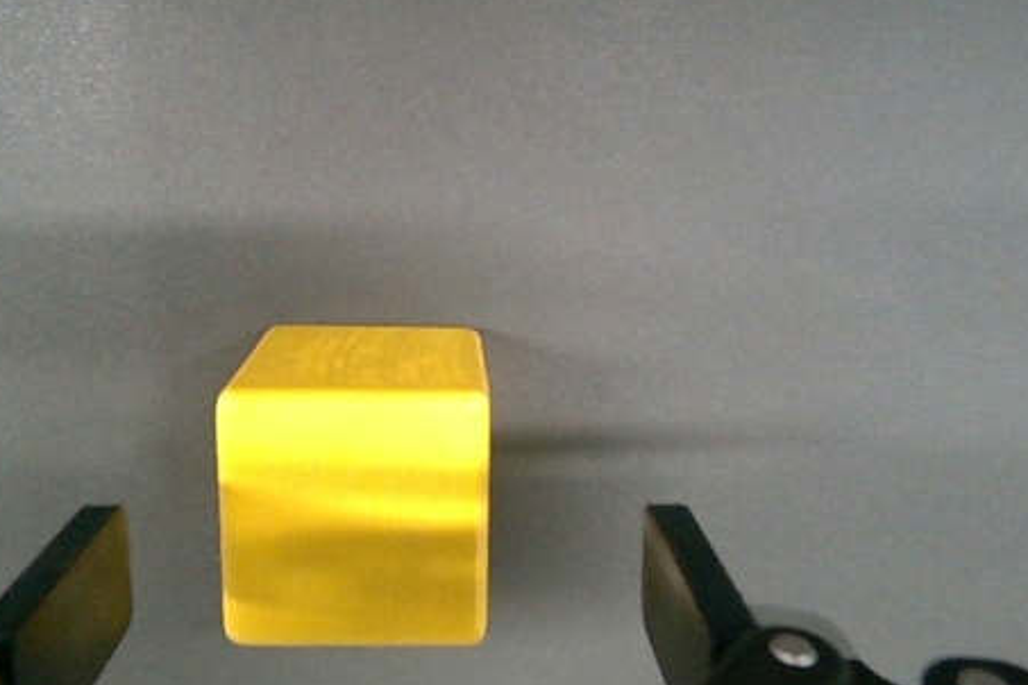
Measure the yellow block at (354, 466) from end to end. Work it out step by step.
Actual span ≈ 6.4 cm
Edge pixels: (354, 327), (354, 645)
Span in the image = 645 - 327 = 318 px
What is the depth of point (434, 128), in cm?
19.8
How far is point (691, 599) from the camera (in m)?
0.119
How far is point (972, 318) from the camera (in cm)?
20.3
